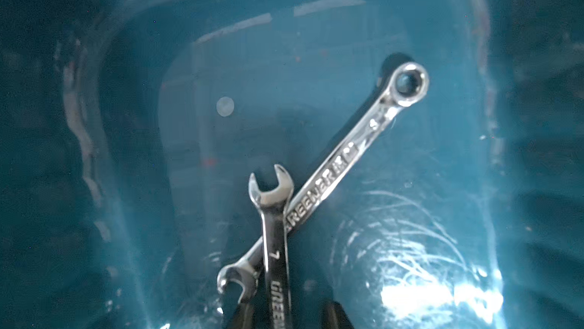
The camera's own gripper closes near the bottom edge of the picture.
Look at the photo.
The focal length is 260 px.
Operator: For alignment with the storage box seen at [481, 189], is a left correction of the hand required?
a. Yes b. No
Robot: b
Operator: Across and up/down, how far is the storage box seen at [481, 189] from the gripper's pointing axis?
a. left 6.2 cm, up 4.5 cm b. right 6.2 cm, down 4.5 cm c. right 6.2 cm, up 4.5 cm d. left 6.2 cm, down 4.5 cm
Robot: c
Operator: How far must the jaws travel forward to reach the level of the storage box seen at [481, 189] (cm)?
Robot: 0.9 cm
